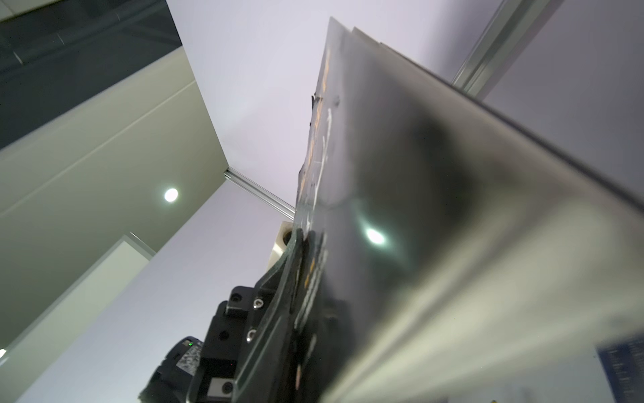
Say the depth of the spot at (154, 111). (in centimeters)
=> 160.0
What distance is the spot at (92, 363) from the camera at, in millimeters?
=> 604
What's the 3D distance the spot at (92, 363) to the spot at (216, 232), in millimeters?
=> 428
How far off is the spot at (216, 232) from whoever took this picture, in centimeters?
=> 77.7
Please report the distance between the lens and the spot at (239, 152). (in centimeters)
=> 73.3
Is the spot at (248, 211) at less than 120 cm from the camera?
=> yes
